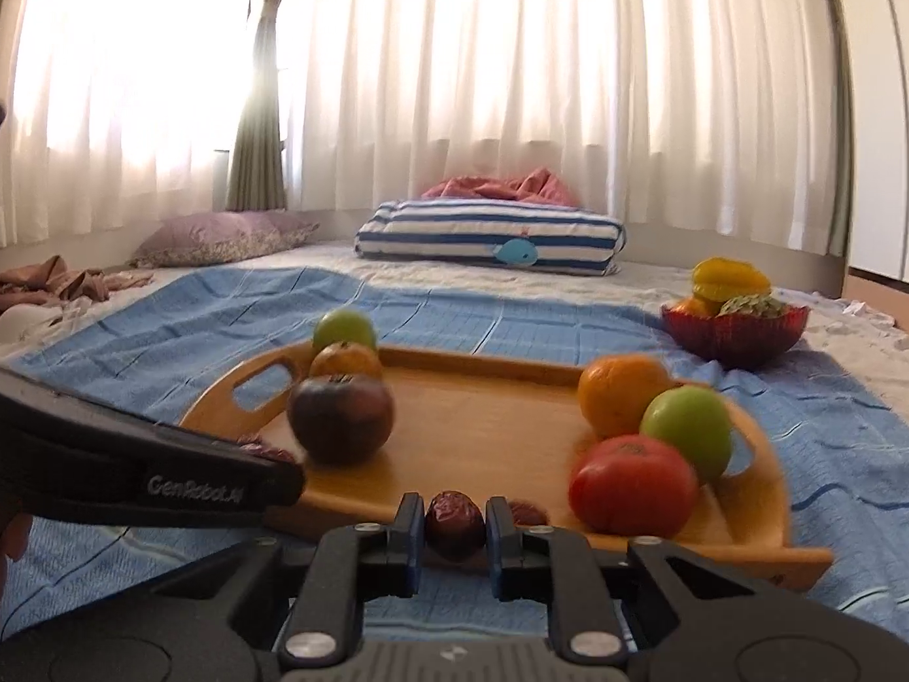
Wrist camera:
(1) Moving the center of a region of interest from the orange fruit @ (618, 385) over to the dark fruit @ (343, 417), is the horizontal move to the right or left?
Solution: Left.
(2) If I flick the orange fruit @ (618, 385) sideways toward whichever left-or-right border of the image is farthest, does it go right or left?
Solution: Left.
